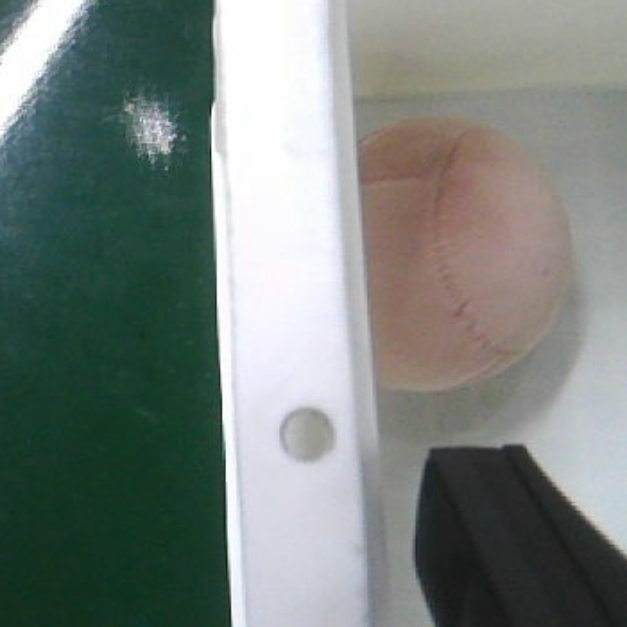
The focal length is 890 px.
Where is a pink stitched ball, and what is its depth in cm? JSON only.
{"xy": [464, 262], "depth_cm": 27.0}
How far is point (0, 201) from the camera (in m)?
0.376
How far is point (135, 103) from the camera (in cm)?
38.7
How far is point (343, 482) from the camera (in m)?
0.109
